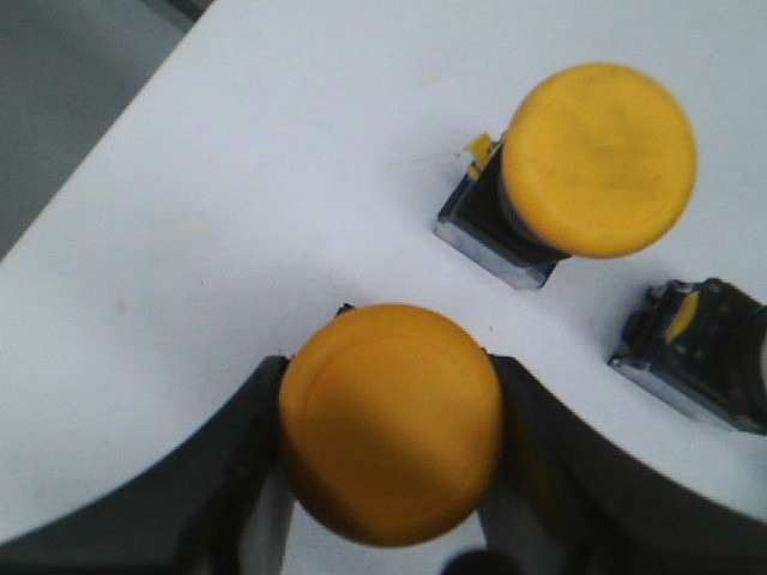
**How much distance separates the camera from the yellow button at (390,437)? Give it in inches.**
3.9 inches

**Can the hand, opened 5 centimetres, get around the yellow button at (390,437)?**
yes

